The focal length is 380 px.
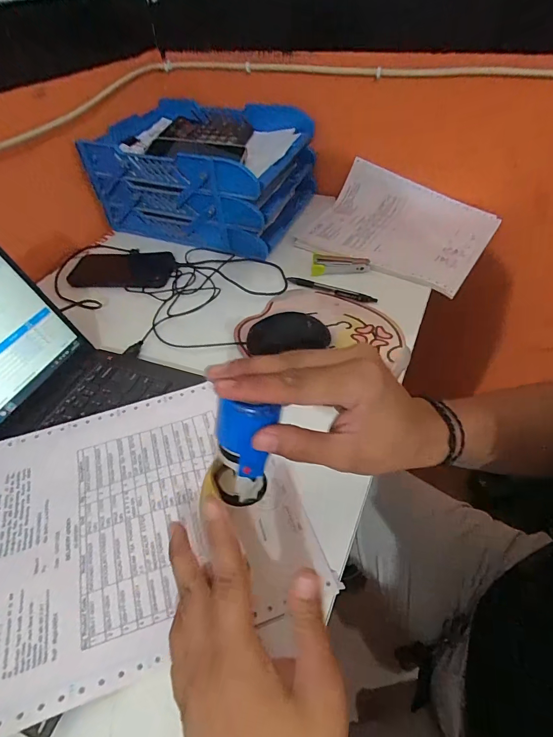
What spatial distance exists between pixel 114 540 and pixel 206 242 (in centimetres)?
50.9

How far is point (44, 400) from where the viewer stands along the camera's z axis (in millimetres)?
446

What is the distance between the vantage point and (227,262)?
2.096 ft

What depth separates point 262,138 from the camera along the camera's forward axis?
74.8 centimetres

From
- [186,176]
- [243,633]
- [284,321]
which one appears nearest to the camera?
[243,633]

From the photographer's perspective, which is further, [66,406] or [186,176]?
[186,176]

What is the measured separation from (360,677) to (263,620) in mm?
725

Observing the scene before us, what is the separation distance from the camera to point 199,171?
0.586 m

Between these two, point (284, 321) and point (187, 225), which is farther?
point (187, 225)

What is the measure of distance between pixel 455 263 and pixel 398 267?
93 millimetres

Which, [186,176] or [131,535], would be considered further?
[186,176]

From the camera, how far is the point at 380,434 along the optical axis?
26.2 cm

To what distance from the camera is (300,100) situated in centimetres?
77.4

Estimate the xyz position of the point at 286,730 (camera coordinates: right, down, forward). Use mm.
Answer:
(6, 198, 209)

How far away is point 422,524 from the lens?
0.542 m

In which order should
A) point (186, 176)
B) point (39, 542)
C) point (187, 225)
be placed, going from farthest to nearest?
point (187, 225), point (186, 176), point (39, 542)

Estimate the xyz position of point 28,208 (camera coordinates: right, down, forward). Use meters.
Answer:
(-0.464, -0.299, 0.717)

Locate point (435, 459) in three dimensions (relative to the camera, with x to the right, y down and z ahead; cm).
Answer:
(12.5, 7.2, 30.3)

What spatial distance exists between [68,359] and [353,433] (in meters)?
0.390

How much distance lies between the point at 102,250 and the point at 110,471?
18.37 inches

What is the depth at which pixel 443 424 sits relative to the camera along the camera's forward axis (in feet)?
0.996

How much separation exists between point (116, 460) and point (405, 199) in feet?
2.167

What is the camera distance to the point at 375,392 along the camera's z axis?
0.249 meters
